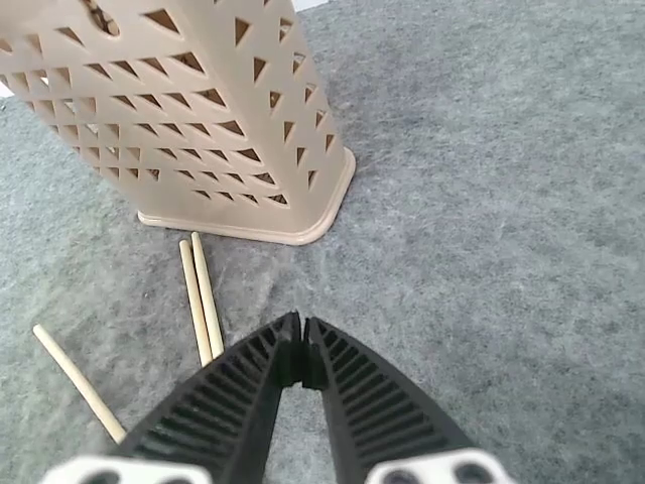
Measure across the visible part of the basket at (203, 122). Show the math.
Actual size ≈ 14.2 cm
Edges: (45, 122), (332, 122)
Size in pixels = 332 − 45 = 287 px
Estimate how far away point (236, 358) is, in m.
0.105
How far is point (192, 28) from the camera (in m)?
0.149
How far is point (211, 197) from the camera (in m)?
0.236
